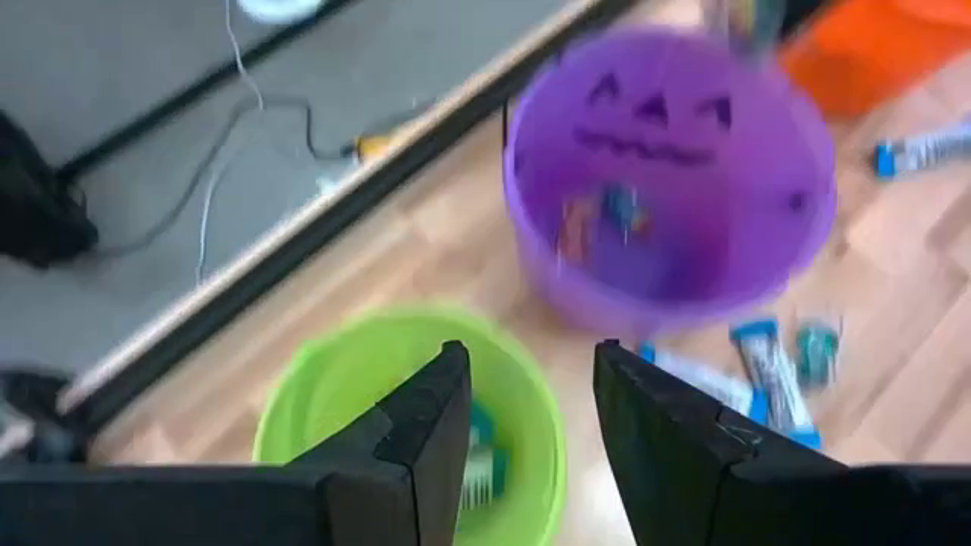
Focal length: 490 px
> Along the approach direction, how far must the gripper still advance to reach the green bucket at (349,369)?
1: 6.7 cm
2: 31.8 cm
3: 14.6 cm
3
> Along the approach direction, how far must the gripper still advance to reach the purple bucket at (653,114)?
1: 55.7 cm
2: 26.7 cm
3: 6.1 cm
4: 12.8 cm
2
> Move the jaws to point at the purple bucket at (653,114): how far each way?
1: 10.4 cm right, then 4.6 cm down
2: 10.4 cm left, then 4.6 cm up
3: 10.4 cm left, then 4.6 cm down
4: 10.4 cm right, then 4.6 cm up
4
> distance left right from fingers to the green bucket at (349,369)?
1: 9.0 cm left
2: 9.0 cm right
1
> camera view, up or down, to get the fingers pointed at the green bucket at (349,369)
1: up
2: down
2
